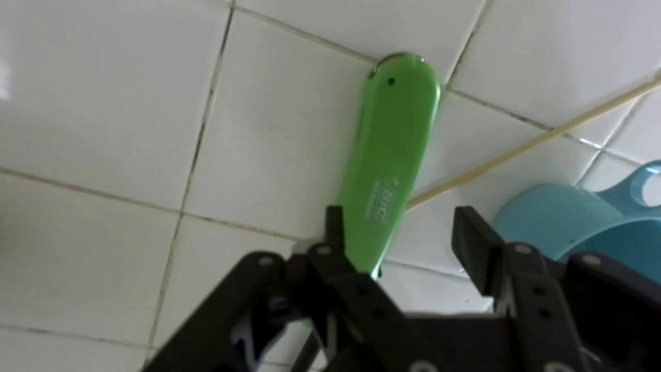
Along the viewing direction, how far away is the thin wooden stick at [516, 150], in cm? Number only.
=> 22.4
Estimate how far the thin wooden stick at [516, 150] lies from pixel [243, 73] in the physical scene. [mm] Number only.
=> 160
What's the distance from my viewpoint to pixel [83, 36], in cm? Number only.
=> 16.6
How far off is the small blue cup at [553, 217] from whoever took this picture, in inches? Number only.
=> 8.0
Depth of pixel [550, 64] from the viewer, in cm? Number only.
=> 20.2
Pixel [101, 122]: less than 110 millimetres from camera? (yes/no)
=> no
